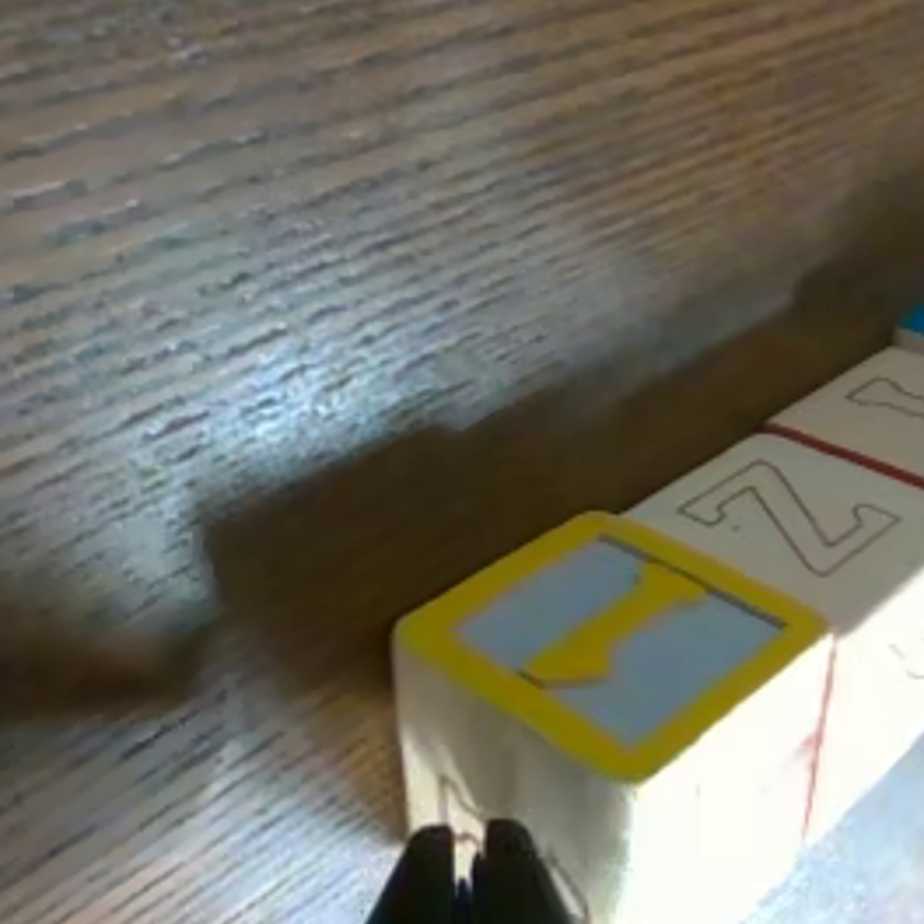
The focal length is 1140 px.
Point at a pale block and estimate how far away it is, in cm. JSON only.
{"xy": [610, 670], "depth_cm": 9.6}
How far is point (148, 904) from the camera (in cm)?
9.4
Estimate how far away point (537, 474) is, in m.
0.110
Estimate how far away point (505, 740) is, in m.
0.094
